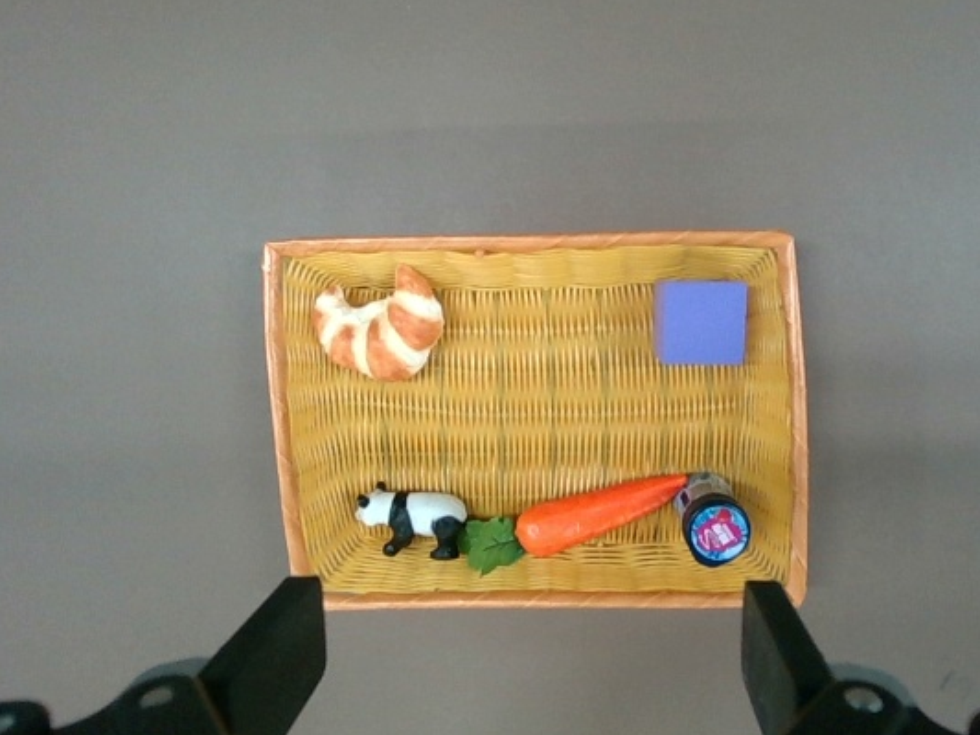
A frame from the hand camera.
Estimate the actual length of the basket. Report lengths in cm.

Approx. 39.4 cm

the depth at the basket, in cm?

Approx. 58.9 cm

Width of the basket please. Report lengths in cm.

Approx. 27.6 cm

